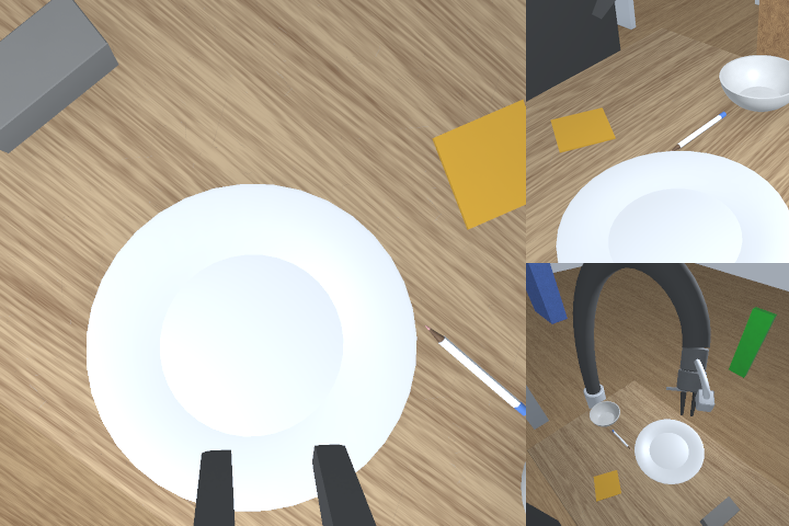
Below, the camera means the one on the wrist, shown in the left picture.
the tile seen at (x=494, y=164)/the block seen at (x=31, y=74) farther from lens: tile
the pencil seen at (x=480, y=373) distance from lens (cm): 42
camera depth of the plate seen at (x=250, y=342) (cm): 40
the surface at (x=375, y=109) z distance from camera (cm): 40
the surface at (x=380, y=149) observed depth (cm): 40
